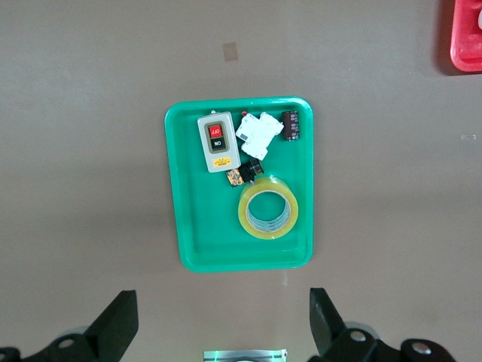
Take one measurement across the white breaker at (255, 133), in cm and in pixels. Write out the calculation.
True size ≈ 7.8 cm
Endpoints: (244, 152), (268, 114)
Size in the image = √((268 − 244)² + (152 − 114)²) = 45 px
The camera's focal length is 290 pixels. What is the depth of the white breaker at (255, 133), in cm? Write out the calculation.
Depth = focal length × true size ÷ size in the image = 290 × 7.8 ÷ 45 = 50.3 cm
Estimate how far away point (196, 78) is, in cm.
52.3
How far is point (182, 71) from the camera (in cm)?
52.0
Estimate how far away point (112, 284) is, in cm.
62.6
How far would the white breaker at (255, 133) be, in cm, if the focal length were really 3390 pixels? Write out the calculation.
Depth = focal length × true size ÷ size in the image = 3390 × 7.8 ÷ 45 = 587.6 cm
